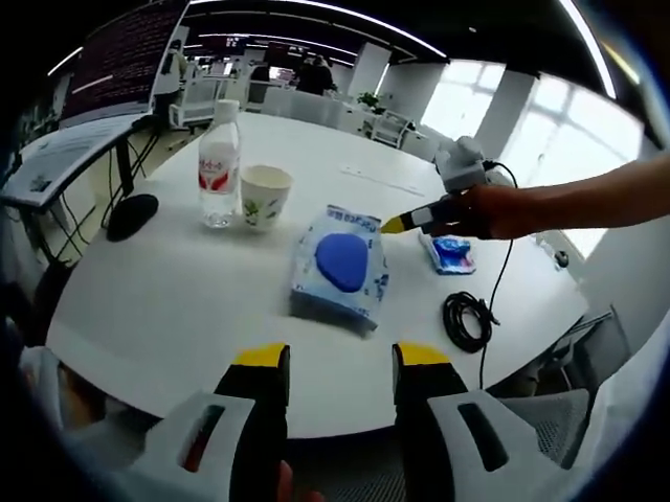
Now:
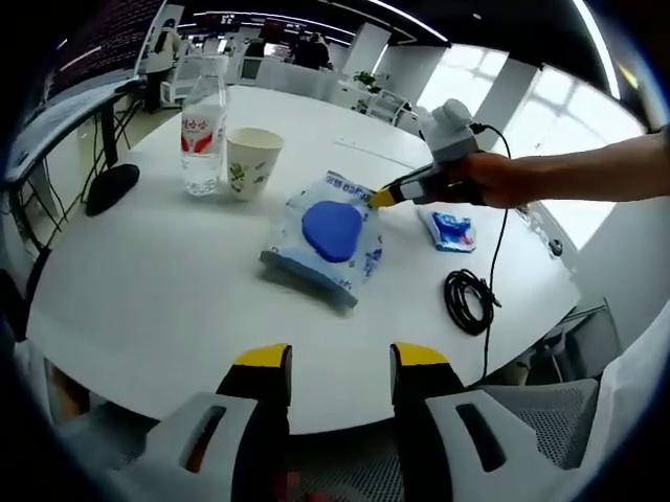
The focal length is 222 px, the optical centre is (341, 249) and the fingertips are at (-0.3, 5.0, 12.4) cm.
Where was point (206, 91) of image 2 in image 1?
[221, 134]
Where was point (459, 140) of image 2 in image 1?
[469, 171]
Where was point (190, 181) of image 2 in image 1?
[207, 213]
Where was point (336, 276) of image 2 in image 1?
[354, 305]
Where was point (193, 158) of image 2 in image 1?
[210, 195]
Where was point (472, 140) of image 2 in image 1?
[481, 172]
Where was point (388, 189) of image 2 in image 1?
[400, 219]
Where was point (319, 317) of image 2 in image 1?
[333, 339]
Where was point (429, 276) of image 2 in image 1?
[430, 299]
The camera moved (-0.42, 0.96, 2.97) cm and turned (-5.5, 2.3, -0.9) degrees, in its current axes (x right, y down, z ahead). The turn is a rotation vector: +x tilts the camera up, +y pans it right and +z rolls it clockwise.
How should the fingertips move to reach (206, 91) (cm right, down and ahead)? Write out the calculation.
Match in image 1: (221, 134)
Lens distortion: too large to triangulate
Estimated depth ≈ 15.2 cm
Right of the camera ≈ -13.9 cm
Down from the camera ≈ -16.3 cm
Offset = (right, down, depth) − fingertips = (-13.9, -16.3, 15.2) − (-0.3, 5.0, 12.4) = (-13.6, -21.3, 2.8) cm
Between the fingers? no
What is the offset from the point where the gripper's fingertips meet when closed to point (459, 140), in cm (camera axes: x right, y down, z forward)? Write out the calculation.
Match in image 1: (469, 171)
Lens distortion: too large to triangulate
Estimated depth ≈ 21.6 cm
Right of the camera ≈ 14.2 cm
Down from the camera ≈ -13.1 cm
Offset = (right, down, depth) − fingertips = (14.2, -13.1, 21.6) − (-0.3, 5.0, 12.4) = (14.5, -18.1, 9.2) cm
Between the fingers? no
